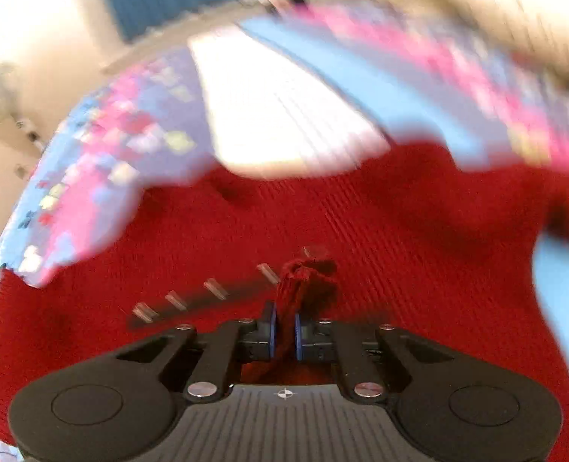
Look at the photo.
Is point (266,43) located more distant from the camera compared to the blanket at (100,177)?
Yes
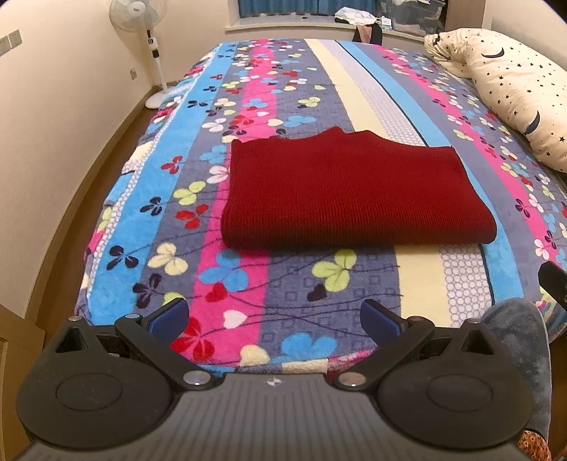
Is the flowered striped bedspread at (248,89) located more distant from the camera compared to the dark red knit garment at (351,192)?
Yes
